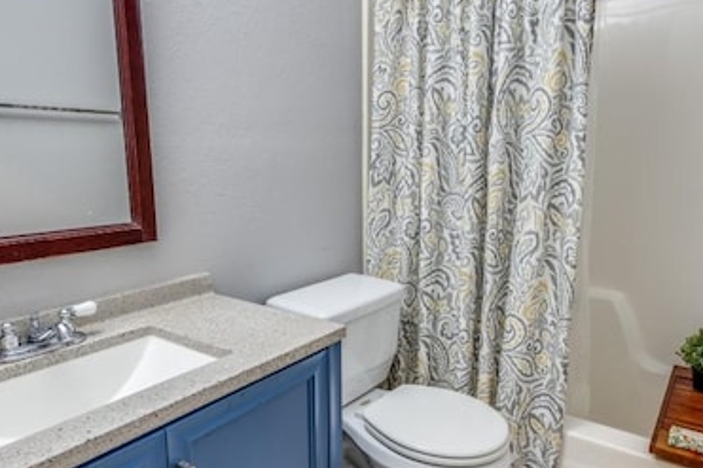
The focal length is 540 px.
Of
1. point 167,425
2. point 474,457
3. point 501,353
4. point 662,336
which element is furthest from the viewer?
point 662,336

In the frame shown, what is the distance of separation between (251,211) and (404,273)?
608 millimetres

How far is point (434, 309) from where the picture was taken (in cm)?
189

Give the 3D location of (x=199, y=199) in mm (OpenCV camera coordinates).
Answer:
(-410, -90, 1495)

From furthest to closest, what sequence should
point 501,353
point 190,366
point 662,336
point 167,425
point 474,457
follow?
point 662,336
point 501,353
point 474,457
point 190,366
point 167,425

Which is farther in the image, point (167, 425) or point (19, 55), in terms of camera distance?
point (19, 55)

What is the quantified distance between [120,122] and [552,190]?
1175 mm

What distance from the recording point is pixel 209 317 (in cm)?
133

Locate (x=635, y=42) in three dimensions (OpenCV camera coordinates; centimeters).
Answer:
(115, -77, 219)

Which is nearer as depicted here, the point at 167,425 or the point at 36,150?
the point at 167,425

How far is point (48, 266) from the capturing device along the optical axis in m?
1.21

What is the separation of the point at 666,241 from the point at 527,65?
1.12 meters

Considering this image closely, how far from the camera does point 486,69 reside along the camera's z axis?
1704 mm

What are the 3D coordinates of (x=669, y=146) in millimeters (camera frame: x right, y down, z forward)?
(1287, -349, 2170)

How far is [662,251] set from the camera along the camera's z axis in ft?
7.30

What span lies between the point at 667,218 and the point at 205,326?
6.27ft

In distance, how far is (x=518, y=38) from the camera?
1.63 m

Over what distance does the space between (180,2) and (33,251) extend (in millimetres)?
701

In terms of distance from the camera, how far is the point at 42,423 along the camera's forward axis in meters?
1.06

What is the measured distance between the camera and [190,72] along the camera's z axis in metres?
1.43

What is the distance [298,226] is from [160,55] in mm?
661

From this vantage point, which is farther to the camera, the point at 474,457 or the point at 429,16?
the point at 429,16

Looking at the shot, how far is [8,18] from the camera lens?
114cm
